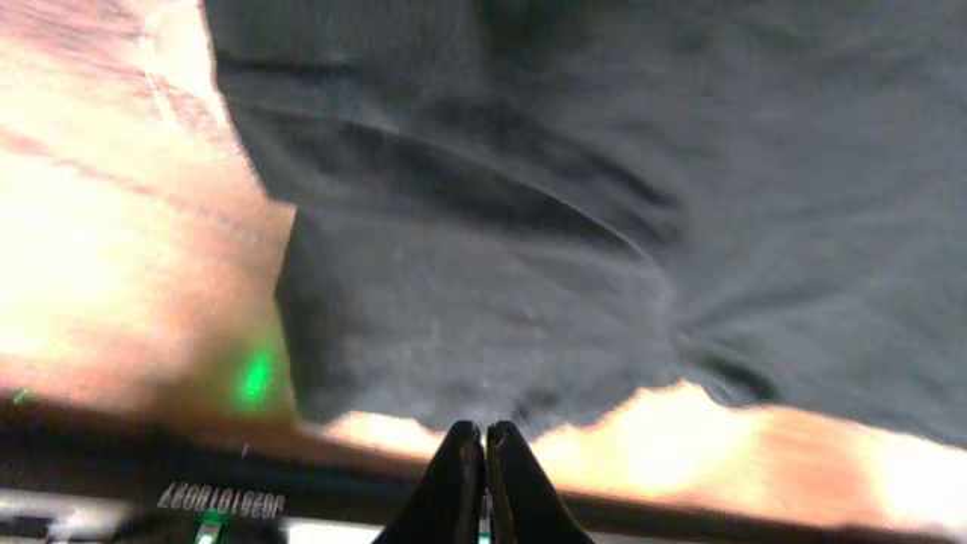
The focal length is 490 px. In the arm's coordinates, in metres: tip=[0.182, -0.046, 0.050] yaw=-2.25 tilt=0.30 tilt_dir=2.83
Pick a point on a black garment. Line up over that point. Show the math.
Black garment: at (626, 191)
Where the gripper would land: (461, 242)
Gap right in the picture ≈ 0.046 m
Gap up in the picture ≈ 0.014 m
Picture right, in the arm's axes = (cos(yaw), sin(yaw)) = (cos(-2.25), sin(-2.25)) = (-0.628, -0.778)
Picture up, in the arm's axes = (-sin(yaw), cos(yaw)) = (0.778, -0.628)
Move = gap right × picture right + gap up × picture up = 0.046 × (-0.628, -0.778) + 0.014 × (0.778, -0.628) = (-0.018, -0.045) m
Goal = tip + move = (0.182, -0.046) + (-0.018, -0.045) = (0.164, -0.091) m
Distance to move = √((-0.018)² + (-0.045)²) = 0.048 m
Lined up before the move (within 0.02 m)? 0.048 ≥ 0.02, so no
